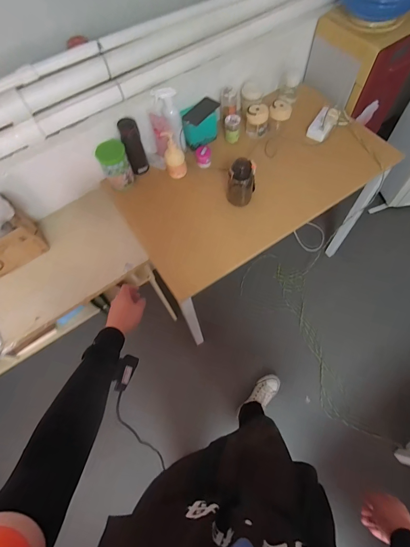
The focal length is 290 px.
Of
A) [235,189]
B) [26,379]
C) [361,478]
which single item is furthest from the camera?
[26,379]

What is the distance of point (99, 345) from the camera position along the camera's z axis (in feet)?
1.842

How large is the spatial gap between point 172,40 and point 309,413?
1.621 m

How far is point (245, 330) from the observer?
161.1cm

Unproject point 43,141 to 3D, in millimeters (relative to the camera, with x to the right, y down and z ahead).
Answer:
(-538, -440, 979)

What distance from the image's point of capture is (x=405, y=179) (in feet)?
5.276

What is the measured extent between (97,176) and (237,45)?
74.8 centimetres

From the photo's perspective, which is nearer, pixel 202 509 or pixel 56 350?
pixel 202 509

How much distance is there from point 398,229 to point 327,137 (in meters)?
1.134

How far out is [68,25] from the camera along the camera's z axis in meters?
1.289

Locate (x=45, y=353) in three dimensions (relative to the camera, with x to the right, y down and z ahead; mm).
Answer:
(-943, 474, 1743)

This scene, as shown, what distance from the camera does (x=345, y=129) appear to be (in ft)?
3.687

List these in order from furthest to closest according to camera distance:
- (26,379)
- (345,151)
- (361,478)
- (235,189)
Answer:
1. (26,379)
2. (361,478)
3. (345,151)
4. (235,189)

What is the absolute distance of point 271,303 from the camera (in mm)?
1618

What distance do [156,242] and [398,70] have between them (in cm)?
121.2

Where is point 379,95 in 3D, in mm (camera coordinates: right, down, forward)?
(752, -766, 1271)

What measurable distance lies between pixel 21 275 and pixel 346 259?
196.5 centimetres

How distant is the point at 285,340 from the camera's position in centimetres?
154.2

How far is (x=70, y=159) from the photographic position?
1.046 metres

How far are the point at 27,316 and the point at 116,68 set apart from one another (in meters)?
0.855

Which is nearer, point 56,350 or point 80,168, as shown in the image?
point 80,168

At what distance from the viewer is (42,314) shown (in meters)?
0.950

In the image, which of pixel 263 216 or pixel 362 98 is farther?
pixel 362 98
